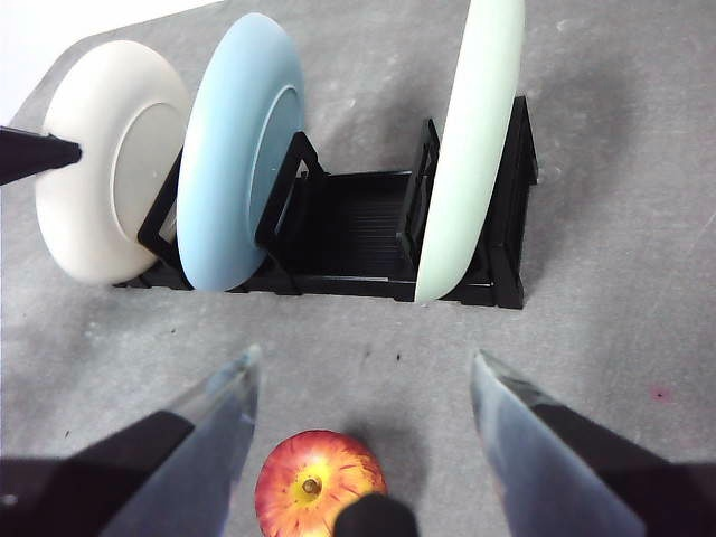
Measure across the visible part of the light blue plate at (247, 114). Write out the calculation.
True size ≈ 18.2 cm
Edge pixels: (198, 289), (275, 22)
Size in pixels = √((275 - 198)² + (289 - 22)²) = 278 px
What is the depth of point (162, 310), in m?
0.472
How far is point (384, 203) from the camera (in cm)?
43.2
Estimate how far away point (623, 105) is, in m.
0.395
